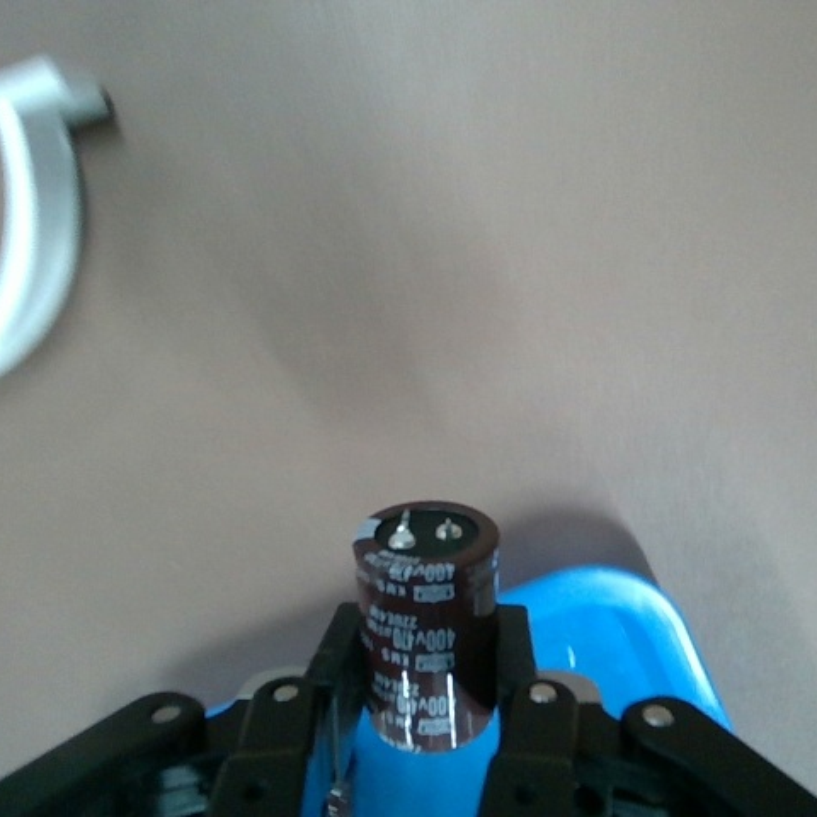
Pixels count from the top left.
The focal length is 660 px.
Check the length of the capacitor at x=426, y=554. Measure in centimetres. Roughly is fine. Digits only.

5

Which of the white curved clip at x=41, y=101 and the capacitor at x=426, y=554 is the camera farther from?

white curved clip

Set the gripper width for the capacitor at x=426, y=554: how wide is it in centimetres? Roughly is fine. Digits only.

3

